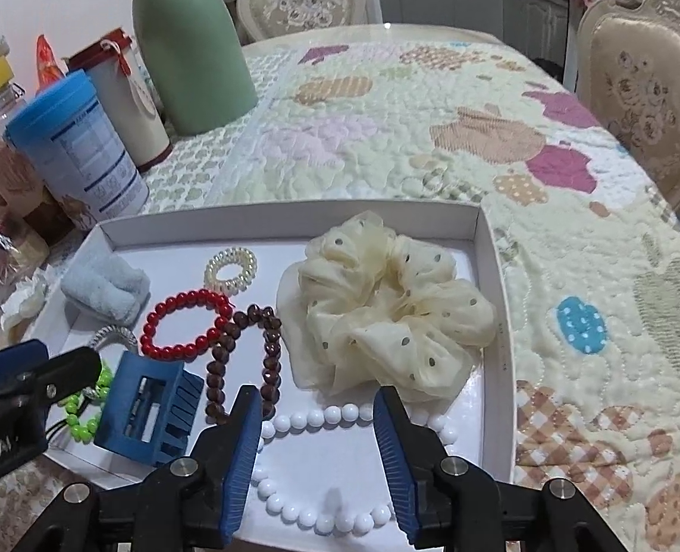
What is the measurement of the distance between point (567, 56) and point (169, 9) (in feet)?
7.031

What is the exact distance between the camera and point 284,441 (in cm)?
18.2

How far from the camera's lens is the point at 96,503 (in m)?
0.056

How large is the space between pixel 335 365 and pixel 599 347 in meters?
0.169

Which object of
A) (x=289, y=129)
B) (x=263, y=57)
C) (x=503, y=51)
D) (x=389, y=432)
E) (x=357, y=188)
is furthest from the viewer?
(x=263, y=57)

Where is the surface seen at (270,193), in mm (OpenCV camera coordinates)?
(-62, -76, 327)

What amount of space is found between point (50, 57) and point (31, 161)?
0.378m

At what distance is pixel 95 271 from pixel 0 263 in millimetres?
180

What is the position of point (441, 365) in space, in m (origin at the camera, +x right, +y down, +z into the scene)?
(0.049, 0.042, 0.169)

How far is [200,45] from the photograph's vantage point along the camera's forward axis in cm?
36.7

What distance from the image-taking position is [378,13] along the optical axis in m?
1.389

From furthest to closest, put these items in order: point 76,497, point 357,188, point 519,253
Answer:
point 357,188 > point 519,253 > point 76,497

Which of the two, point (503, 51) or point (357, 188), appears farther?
point (503, 51)

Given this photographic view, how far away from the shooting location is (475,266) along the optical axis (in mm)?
238

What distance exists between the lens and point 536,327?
205mm

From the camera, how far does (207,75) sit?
39.8 centimetres

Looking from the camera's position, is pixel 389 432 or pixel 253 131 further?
pixel 253 131

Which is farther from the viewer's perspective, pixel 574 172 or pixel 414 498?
pixel 574 172

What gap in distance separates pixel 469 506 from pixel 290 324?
17.1 cm

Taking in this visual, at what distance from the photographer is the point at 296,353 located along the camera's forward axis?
21.3 cm

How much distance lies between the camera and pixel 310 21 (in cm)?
115.6

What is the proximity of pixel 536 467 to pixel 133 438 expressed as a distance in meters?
0.223

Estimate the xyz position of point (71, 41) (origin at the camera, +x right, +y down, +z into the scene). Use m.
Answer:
(-0.512, -0.487, 0.466)
